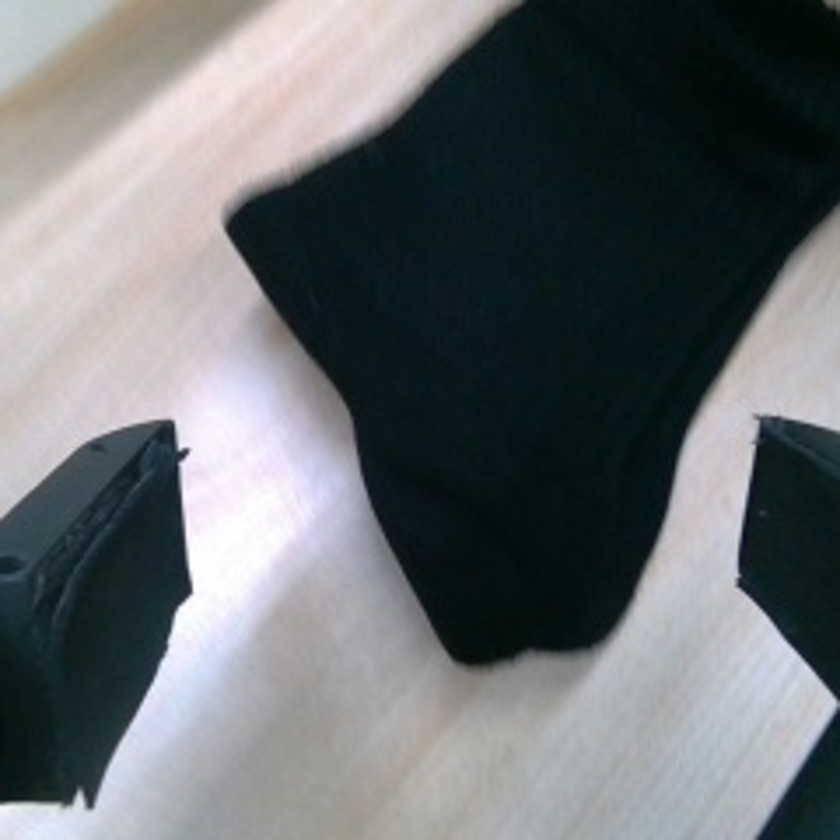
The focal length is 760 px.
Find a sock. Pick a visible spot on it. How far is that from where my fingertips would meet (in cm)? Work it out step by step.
Where the fingertips would meet: pixel (446, 470), depth ≈ 11.4 cm
Sock: pixel (586, 299), depth ≈ 16.3 cm
Forward = object depth − fingertip depth = 16.3 − 11.4 = 4.9 cm
Right of the fingertips ≈ 3.4 cm
Down from the fingertips ≈ -3.3 cm
Distance = √(forward² + right² + down²) = √(4.9² + 3.4² + (-3.3)²) = 6.8 cm
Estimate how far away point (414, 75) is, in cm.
18.4
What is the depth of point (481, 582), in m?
0.145
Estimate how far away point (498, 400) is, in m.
0.154
